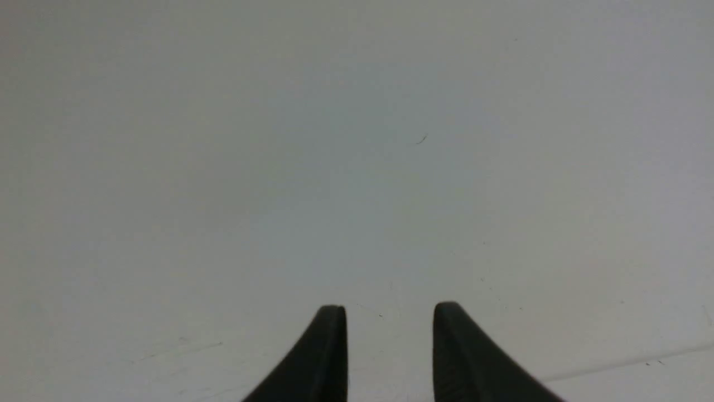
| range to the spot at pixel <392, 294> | 0.888 m. |
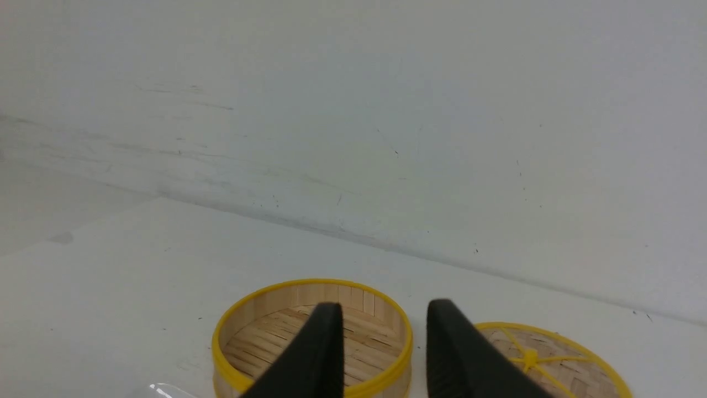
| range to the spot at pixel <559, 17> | 0.652 m. |
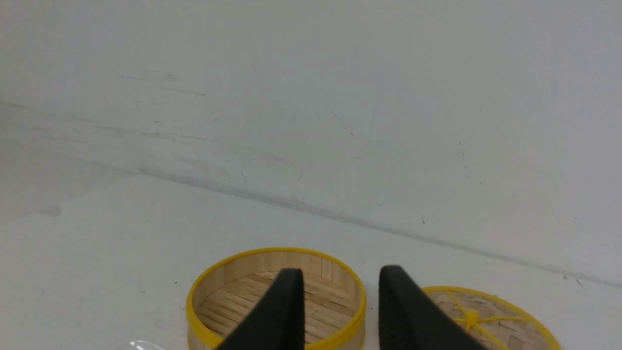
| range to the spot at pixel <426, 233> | 0.824 m. |
